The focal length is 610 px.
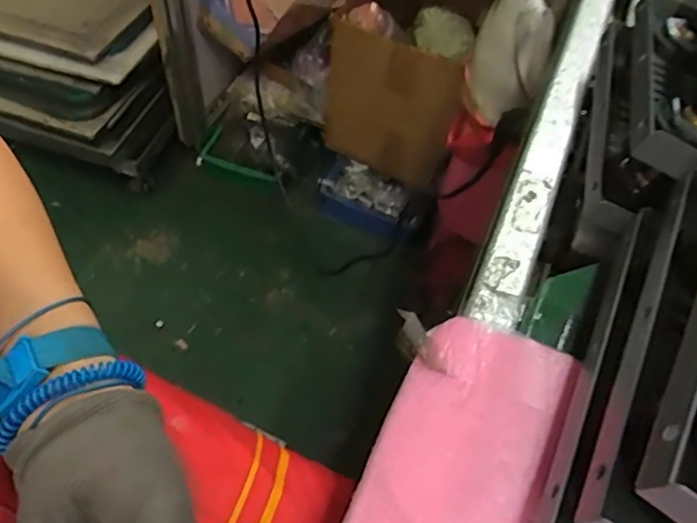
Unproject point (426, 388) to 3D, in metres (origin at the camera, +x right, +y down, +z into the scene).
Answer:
(0.030, 0.050, 0.247)

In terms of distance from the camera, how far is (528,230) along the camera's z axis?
1.003ft

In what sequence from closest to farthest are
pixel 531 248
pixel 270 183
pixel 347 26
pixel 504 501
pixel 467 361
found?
pixel 504 501 → pixel 467 361 → pixel 531 248 → pixel 347 26 → pixel 270 183

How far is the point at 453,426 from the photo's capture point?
237mm

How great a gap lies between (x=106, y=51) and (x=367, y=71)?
1.469 feet

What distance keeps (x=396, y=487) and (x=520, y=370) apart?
68 millimetres

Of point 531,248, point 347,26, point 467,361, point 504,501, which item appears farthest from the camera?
point 347,26

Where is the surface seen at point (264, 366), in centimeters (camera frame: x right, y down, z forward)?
(-15.6, 19.1, 112.6)

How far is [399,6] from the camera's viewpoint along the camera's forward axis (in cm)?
130.7

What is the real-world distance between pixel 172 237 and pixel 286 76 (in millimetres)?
423

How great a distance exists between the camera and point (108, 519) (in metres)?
0.23

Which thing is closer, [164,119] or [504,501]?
[504,501]

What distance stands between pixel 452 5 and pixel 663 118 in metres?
1.02

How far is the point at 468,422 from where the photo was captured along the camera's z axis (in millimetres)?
238

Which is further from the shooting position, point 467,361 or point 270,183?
point 270,183

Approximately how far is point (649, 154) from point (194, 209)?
41.89 inches

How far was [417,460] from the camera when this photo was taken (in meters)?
0.23

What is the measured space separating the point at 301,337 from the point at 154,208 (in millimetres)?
405

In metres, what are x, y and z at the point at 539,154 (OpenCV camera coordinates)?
(0.102, -0.058, 0.334)

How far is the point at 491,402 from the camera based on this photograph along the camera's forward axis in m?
0.24

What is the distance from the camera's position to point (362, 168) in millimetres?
1221

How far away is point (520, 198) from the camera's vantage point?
0.32 meters
